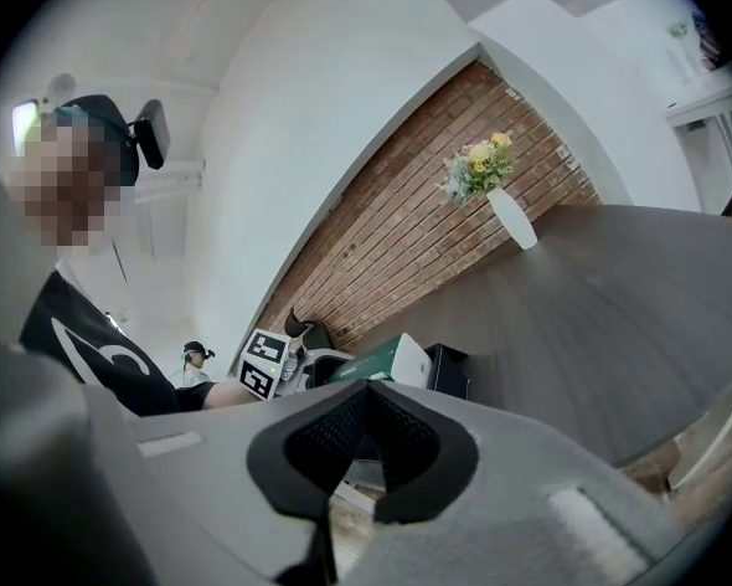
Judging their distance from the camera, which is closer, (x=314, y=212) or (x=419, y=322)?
(x=419, y=322)

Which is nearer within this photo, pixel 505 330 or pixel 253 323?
pixel 505 330

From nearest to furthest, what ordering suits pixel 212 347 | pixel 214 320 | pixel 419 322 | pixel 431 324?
pixel 431 324 → pixel 419 322 → pixel 214 320 → pixel 212 347

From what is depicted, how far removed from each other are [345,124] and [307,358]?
869 millimetres

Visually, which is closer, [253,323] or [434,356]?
[434,356]

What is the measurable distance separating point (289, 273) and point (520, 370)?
1.337 meters

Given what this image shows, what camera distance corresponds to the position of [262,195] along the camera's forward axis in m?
0.967

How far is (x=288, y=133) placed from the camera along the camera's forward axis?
2.440 feet

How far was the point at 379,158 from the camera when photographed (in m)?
0.734

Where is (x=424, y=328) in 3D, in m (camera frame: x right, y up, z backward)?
(0.187, -0.113, -0.576)

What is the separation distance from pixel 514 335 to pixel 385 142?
0.868m

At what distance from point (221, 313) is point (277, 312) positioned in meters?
1.044

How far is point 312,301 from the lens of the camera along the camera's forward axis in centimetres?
127.3

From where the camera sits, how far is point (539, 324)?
0.232 m

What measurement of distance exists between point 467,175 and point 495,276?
0.301 meters

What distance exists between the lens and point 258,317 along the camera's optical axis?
5.399 ft

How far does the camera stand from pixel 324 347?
107.1 centimetres

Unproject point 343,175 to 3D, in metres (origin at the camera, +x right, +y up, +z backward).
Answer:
(-0.099, 0.500, -0.725)

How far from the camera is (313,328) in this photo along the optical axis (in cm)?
117.2

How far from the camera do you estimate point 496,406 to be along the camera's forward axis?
0.611ft

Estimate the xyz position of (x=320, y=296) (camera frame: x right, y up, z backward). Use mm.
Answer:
(-297, -20, -1212)

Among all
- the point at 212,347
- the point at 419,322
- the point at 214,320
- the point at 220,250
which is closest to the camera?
the point at 419,322

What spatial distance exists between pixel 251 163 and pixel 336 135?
0.650 m
